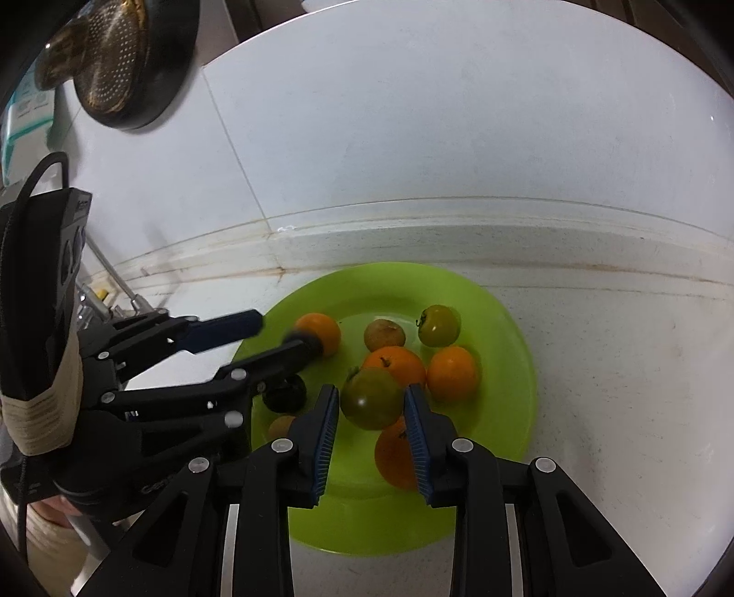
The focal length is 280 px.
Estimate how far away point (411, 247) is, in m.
0.251
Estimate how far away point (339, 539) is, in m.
0.113
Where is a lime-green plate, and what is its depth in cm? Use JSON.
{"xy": [360, 517], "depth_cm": 12.3}
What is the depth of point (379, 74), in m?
0.148
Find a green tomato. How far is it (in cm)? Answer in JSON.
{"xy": [439, 328], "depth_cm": 17.8}
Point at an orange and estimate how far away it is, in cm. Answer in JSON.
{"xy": [452, 376], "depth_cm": 15.0}
